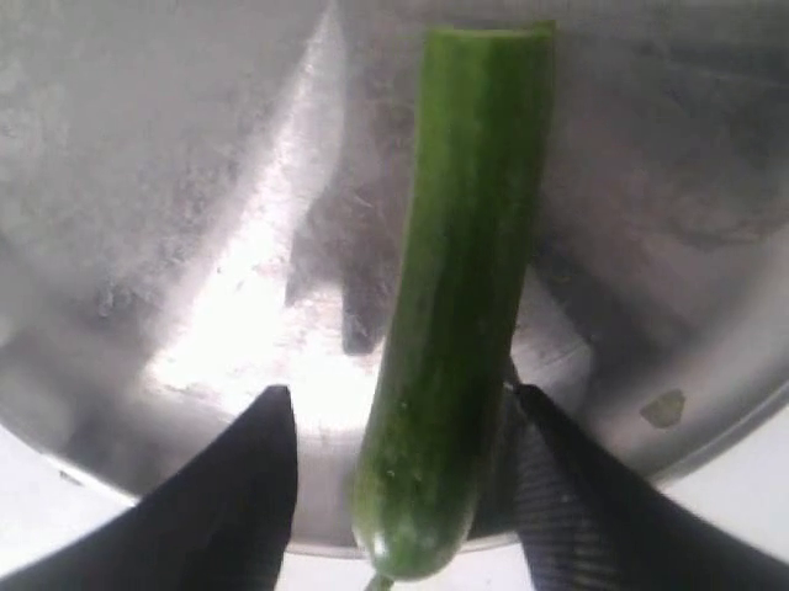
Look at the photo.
To grasp the plate at <162, 185>, the jaws have to slide left.
The gripper, to aim squarely at the plate at <162, 185>, must move in the image up.
The fingertips would come level with the plate at <162, 185> after a forward move of 50 mm.
To bring the fingertips to the vegetable at <462, 283>, the gripper must move 10 mm right, 34 mm up and 8 mm back.
